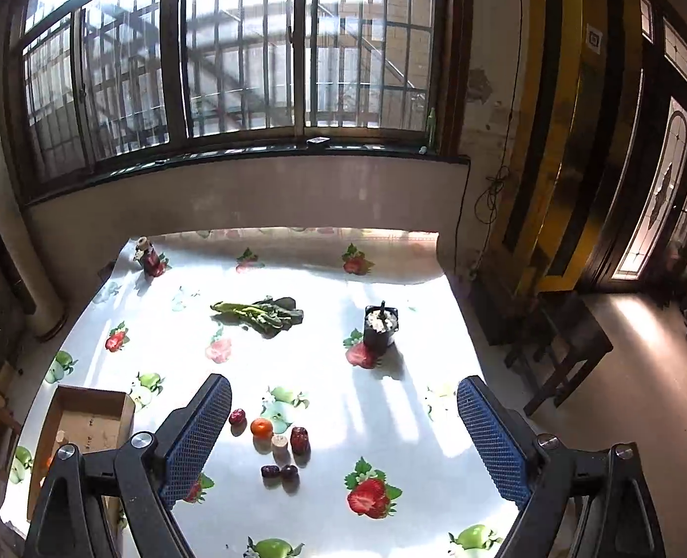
Checking: how far is the small bottle located at x=147, y=258 from my camera right now?
=> Depth: 26.4 inches.
Work out which of the surface at x=134, y=234 and the dark pot located at x=381, y=327 is closer to the camera.
=> The dark pot located at x=381, y=327 is closest.
How do the cardboard box located at x=96, y=398 and the surface at x=376, y=82 compare, which is closer to the camera?
=> Going with the cardboard box located at x=96, y=398.
quick check: the glossy fruit-printed tablecloth located at x=397, y=406 or the surface at x=347, y=88 closer to cam?
=> The glossy fruit-printed tablecloth located at x=397, y=406 is nearer.
The surface at x=304, y=213 and the surface at x=440, y=435: which is further from the camera?
=> The surface at x=304, y=213, it's more distant.
